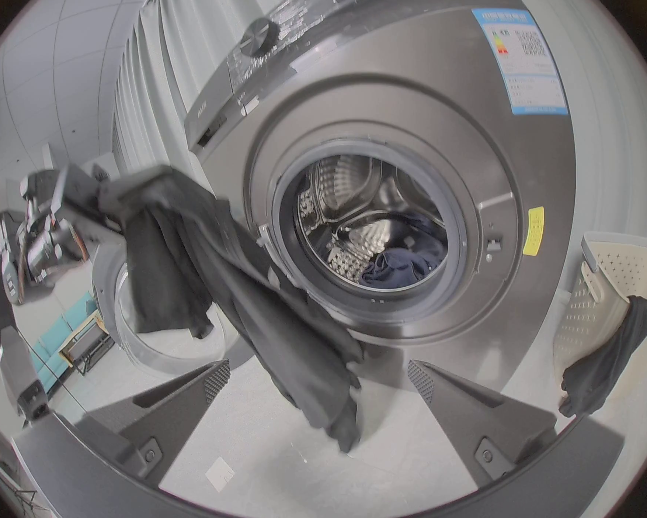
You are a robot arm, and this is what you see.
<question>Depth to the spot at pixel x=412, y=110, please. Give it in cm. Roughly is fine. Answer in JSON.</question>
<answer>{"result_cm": 16}</answer>
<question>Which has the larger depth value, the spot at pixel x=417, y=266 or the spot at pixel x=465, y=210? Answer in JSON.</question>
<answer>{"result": "spot at pixel x=417, y=266"}</answer>
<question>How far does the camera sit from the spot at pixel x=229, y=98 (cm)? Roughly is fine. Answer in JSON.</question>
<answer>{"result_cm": 22}</answer>
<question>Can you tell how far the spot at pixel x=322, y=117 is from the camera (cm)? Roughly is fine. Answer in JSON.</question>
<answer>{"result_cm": 21}</answer>
